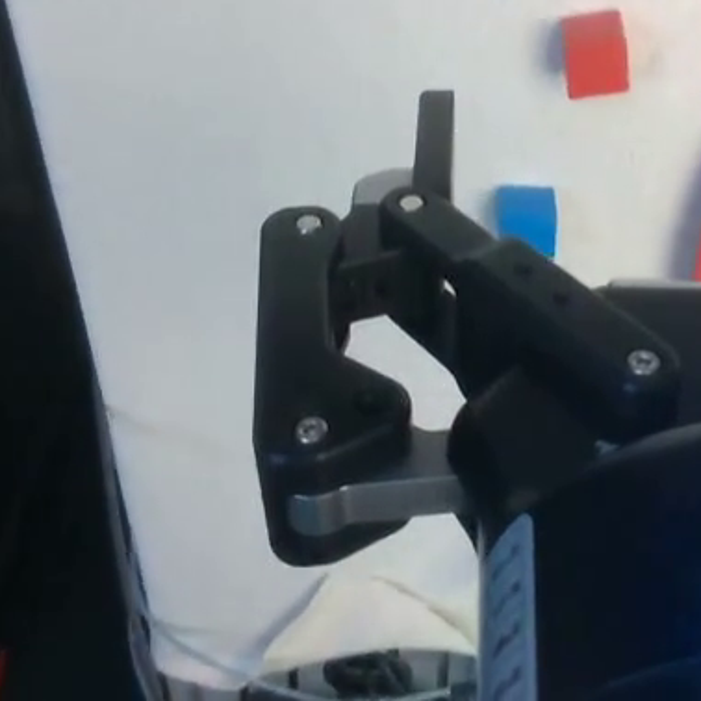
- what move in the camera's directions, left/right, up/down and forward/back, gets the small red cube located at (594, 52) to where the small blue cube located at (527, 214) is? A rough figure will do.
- Left 0.03m / down 0.07m / forward 0.06m.
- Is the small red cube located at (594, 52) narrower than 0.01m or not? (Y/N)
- N.
